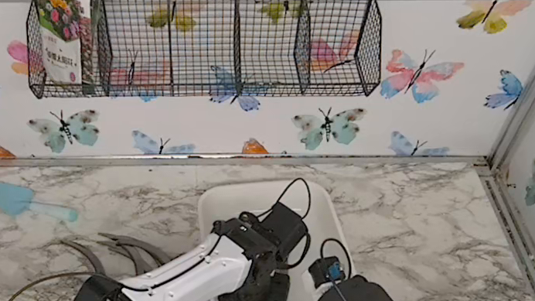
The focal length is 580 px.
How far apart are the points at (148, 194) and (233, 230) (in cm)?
46.8
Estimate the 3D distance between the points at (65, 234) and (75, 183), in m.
0.13
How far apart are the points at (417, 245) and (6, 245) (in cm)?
77.5
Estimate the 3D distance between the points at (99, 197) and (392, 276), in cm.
58.2
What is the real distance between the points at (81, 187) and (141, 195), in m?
0.13
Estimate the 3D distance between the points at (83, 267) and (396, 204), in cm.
62.6
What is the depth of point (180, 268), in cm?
65.1
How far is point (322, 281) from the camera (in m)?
0.67
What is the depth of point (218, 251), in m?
0.70
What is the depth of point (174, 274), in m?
0.64
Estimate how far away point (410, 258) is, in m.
1.08
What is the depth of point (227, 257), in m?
0.69
